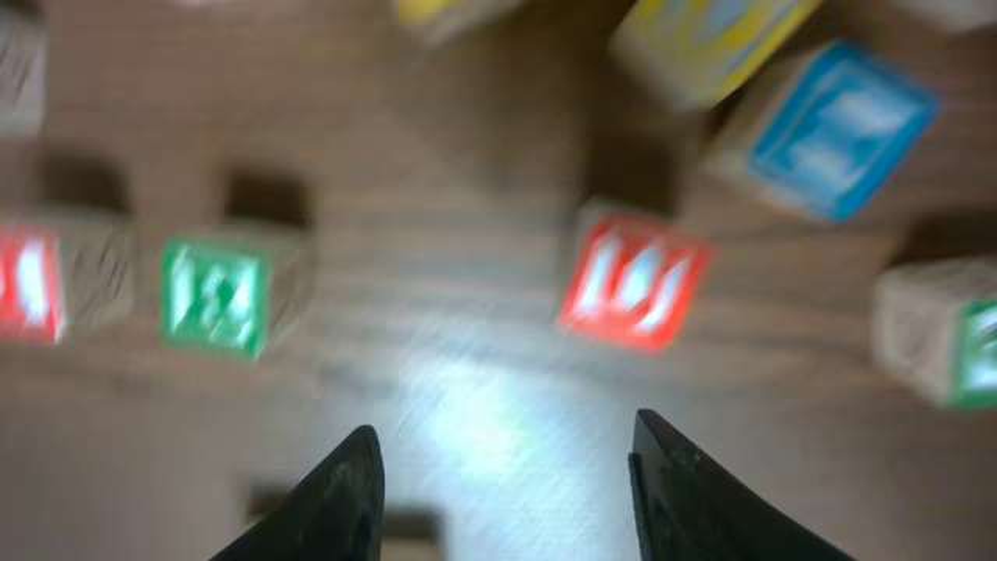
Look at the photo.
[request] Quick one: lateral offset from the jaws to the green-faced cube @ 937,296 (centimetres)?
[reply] Right: 11.9 centimetres.
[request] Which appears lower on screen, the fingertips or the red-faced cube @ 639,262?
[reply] The fingertips.
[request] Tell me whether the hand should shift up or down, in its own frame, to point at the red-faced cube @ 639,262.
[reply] Up.
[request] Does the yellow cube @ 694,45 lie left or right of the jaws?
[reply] Right.
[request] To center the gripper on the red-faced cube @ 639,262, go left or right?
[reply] Right.
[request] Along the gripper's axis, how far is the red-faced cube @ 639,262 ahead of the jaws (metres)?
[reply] 0.047 metres.
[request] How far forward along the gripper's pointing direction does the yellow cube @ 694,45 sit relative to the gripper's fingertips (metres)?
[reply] 0.055 metres.
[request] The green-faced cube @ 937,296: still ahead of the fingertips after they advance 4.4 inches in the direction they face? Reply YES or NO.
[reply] NO.
